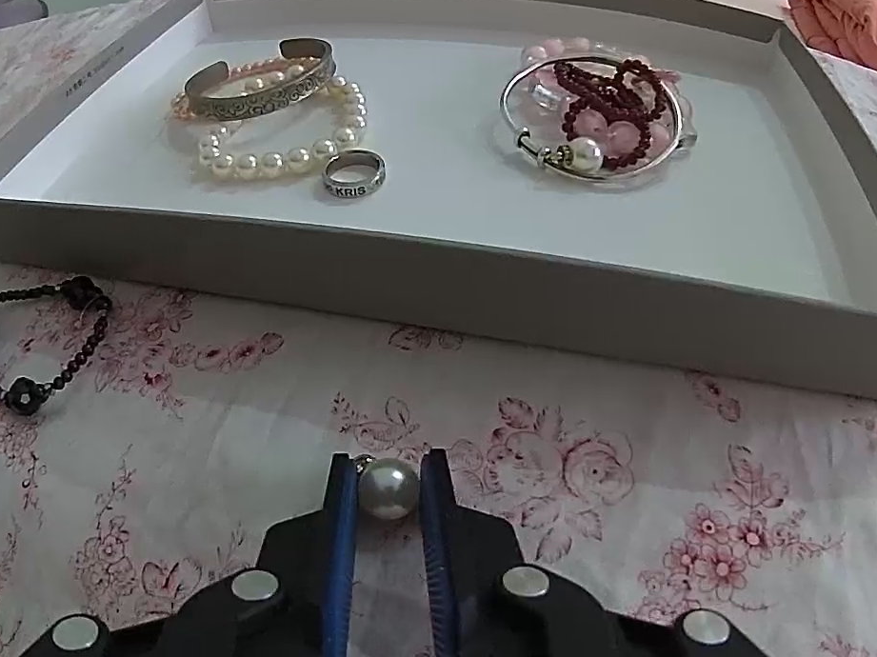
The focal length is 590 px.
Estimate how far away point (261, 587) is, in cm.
7.1
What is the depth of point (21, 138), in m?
0.203
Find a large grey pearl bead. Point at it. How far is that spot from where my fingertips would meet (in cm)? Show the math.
Where the fingertips would meet: at (394, 485), depth ~ 12.9 cm
Large grey pearl bead: at (388, 485), depth ~ 12.0 cm
Forward = object depth - fingertip depth = 12.0 - 12.9 = -0.9 cm
Right of the fingertips ~ -0.1 cm
Down from the fingertips ~ -0.3 cm
Straight-line distance = sqrt(forward**2 + right**2 + down**2) = sqrt((-0.9)**2 + (-0.1)**2 + (-0.3)**2) = 1.0 cm
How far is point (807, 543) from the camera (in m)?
0.106
